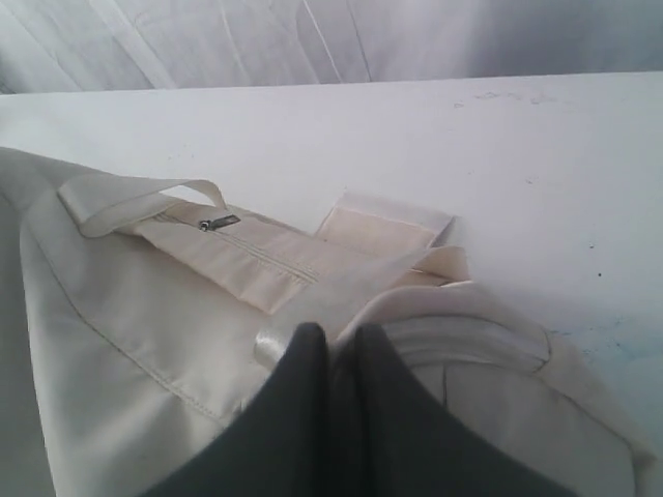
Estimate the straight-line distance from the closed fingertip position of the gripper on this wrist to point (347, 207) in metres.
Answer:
0.36

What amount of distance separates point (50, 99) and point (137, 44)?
19.1 centimetres

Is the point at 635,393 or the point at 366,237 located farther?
the point at 366,237

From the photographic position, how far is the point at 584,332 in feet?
1.11

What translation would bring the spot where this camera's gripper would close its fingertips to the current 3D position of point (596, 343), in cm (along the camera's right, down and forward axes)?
(16.9, 4.0, 21.1)

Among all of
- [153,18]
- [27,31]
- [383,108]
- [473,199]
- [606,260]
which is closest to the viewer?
[606,260]

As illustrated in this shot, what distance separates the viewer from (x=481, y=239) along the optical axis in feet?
1.35

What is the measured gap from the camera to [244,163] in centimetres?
58.6

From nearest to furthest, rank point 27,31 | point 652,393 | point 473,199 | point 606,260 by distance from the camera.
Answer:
1. point 652,393
2. point 606,260
3. point 473,199
4. point 27,31

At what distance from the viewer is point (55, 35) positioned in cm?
92.8

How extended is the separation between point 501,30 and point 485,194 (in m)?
0.23

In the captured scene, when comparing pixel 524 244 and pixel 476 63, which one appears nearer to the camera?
pixel 524 244

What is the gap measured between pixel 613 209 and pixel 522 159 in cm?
8.9

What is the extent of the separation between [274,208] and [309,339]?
16.37 inches

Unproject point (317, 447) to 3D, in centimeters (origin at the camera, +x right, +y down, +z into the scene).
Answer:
(-0.2, 3.1, 7.3)

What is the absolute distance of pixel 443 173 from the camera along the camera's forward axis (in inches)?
18.57

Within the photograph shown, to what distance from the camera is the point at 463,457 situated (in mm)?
66

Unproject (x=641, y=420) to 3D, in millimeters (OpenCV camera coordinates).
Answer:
(179, 111, 296)

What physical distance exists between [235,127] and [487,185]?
33.4cm

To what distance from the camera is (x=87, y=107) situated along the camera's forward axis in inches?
32.54

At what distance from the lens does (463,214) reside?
1.422 feet

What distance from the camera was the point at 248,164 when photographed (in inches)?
22.95

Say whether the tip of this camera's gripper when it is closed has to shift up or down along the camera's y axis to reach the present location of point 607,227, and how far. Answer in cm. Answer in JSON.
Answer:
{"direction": "up", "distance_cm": 3.4}

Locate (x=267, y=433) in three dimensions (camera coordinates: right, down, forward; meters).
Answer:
(-0.009, 0.030, 0.075)

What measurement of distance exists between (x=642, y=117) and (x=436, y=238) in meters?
0.20

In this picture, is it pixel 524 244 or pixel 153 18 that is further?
pixel 153 18

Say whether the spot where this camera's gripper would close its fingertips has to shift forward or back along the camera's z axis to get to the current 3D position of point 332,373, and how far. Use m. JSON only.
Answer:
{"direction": "back", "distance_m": 0.024}
